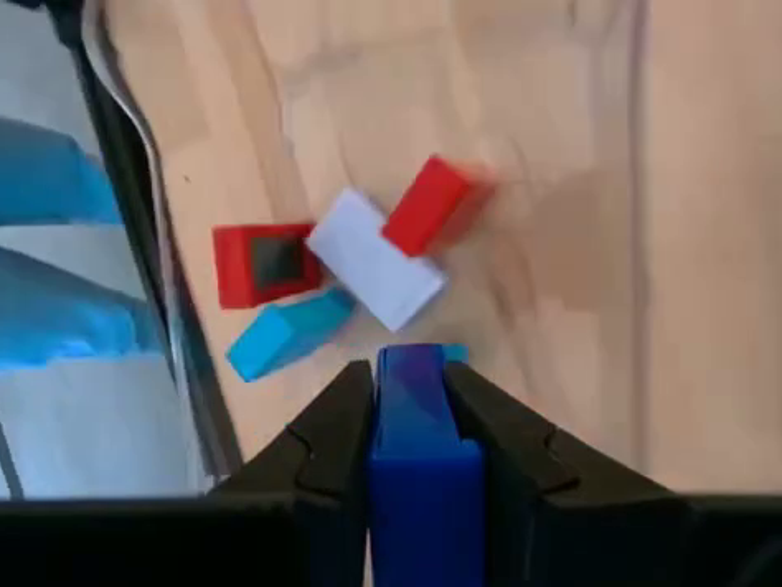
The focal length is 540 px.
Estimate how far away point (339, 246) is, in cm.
25.0
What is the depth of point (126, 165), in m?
0.315
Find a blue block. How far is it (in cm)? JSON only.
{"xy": [416, 432], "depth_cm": 7.8}
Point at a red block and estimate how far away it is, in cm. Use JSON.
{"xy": [431, 205], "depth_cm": 18.5}
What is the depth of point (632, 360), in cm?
22.6
